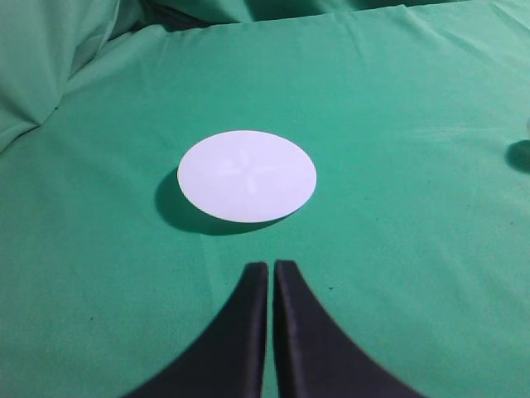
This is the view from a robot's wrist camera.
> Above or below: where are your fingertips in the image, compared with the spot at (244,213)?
below
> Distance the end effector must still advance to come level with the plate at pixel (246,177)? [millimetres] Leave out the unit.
225
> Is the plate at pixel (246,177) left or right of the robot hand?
left
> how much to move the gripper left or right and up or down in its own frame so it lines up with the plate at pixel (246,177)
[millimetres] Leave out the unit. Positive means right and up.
-20, -45
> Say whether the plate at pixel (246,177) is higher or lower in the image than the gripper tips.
higher
